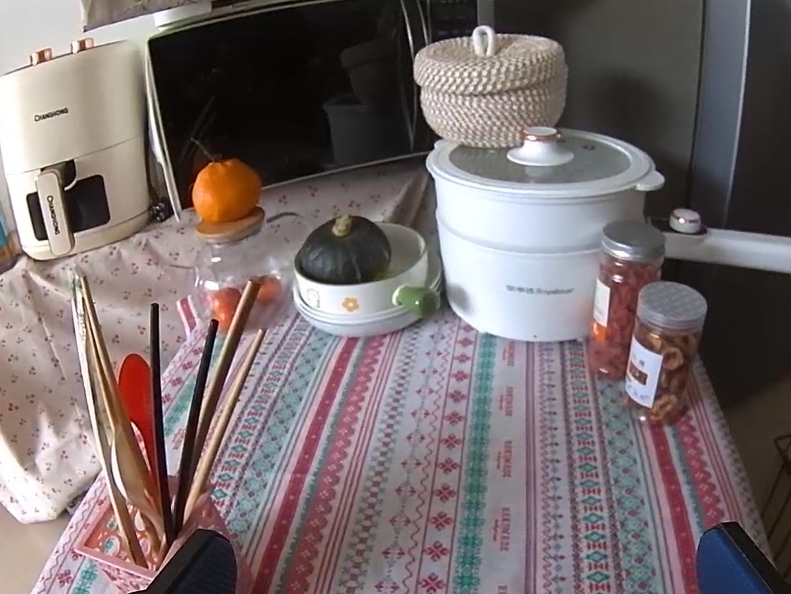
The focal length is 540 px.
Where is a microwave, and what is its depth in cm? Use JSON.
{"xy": [293, 85], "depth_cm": 62.3}
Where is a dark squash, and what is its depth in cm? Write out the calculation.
Pixel: (347, 249)
Edges: (299, 249), (390, 249)
Size in the image = 390 - 299 = 91 px
Actual size ≈ 10.3 cm
Distance = focal length · actual size / size in the image = 540 · 10.3 / 91 = 61.1 cm
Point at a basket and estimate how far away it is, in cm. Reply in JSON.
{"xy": [486, 85], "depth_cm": 49.6}
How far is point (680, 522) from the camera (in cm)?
39.2
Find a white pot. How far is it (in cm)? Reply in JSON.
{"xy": [523, 296], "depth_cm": 53.8}
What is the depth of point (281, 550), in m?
0.386
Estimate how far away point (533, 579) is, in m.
0.365
